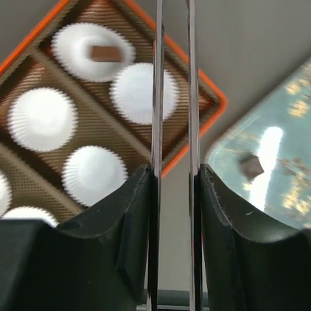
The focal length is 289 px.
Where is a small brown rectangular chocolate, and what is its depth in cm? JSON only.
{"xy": [107, 52], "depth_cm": 33.2}
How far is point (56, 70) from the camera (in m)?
0.31
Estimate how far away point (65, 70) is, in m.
0.32
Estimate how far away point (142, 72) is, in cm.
33.4
